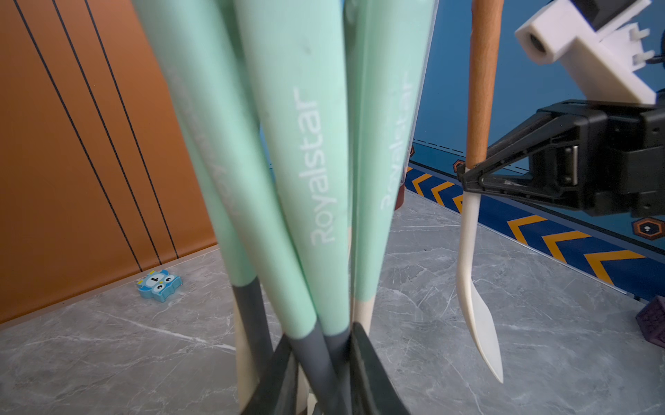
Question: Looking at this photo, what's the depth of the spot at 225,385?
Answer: 32.0 centimetres

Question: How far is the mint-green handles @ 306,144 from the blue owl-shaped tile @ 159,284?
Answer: 52.3 centimetres

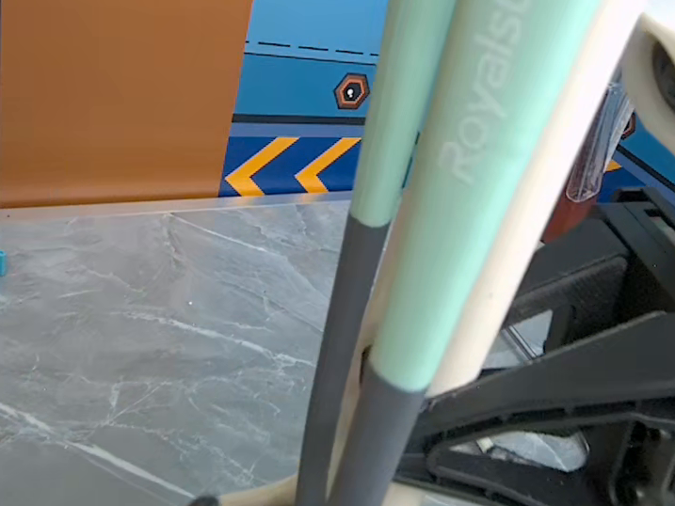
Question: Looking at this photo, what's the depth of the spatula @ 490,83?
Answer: 8.2 centimetres

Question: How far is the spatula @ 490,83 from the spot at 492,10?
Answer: 0.9 centimetres

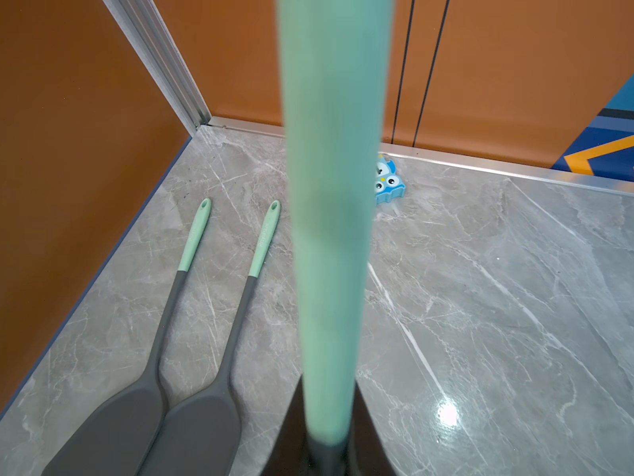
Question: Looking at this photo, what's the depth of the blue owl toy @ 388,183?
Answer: 36.3 centimetres

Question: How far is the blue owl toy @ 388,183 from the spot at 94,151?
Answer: 41.5 centimetres

